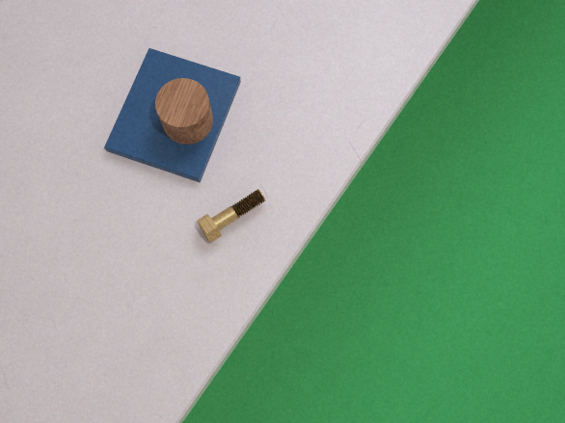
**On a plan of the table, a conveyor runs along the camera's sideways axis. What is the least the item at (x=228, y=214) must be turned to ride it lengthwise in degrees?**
34 deg

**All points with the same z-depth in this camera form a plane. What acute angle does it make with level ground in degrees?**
17 deg

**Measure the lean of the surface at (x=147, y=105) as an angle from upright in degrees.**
90 deg

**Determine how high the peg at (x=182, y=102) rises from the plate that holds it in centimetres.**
3.3 centimetres

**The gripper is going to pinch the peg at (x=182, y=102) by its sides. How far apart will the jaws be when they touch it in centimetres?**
4.1 centimetres

